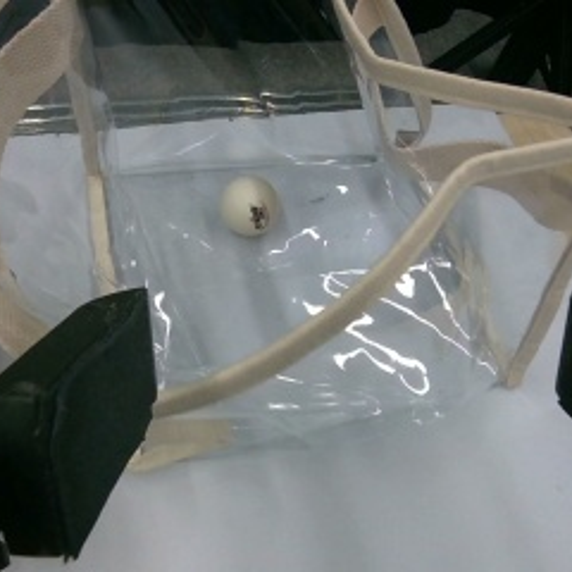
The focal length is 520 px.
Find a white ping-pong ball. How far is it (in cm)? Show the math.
Location: (249, 203)
Endpoints: (222, 206), (280, 206)
Size in the image = 280 - 222 = 58 px
Physical size ~ 4.1 cm
Distance from the camera = focal length * physical size / size in the image = 520 * 4.1 / 58 = 36.8 cm
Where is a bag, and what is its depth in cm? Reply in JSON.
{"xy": [344, 318], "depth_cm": 13.5}
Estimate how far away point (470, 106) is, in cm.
20.0
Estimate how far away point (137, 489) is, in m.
0.275
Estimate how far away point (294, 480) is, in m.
0.292
